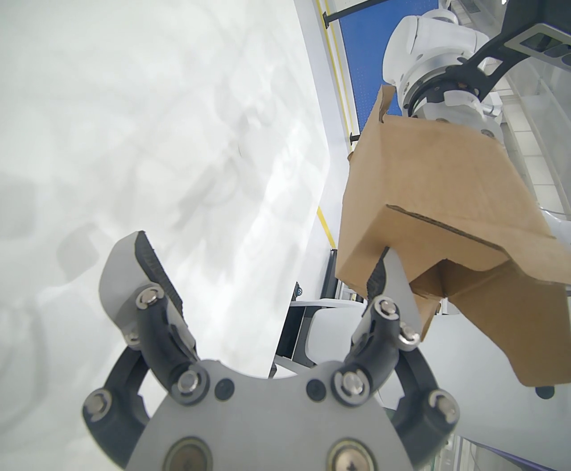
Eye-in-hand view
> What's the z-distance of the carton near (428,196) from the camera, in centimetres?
About 9.7 centimetres from the camera.
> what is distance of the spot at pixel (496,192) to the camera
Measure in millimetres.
The spot at pixel (496,192) sits about 98 millimetres away.
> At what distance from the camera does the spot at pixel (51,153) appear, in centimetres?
I'd say 12.2 centimetres.
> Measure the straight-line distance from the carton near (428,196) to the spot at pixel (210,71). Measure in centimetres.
I'd say 25.0 centimetres.
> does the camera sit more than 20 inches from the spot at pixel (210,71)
no
